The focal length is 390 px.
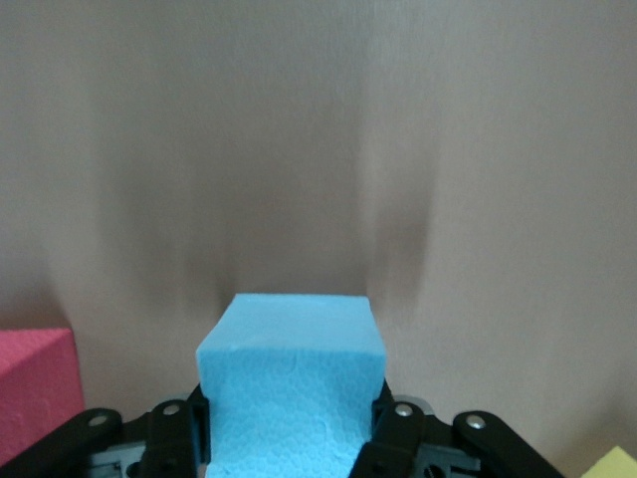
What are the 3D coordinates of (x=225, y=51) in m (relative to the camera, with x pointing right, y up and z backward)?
(-0.039, 0.078, -0.156)

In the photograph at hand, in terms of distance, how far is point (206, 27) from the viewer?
0.154 meters

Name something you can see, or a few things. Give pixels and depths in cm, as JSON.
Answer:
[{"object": "light blue cube", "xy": [295, 378], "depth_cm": 11.8}, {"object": "red cube", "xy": [35, 388], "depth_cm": 15.6}]

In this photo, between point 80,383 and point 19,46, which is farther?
point 80,383

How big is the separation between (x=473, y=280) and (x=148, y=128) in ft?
0.511

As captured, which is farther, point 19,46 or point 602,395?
point 602,395

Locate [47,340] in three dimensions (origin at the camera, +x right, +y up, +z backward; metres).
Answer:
(-0.120, -0.042, -0.167)

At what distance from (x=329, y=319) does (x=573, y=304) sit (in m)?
0.118

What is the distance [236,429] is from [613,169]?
183 millimetres

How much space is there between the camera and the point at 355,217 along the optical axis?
0.552 feet

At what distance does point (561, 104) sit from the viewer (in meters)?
0.159

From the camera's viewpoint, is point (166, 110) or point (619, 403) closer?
point (166, 110)

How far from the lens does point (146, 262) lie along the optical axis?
0.565 feet

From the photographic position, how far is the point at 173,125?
161 millimetres

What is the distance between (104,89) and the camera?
159 mm

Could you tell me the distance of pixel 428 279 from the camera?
17.4 centimetres

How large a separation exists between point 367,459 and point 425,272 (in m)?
0.100

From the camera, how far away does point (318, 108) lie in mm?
160
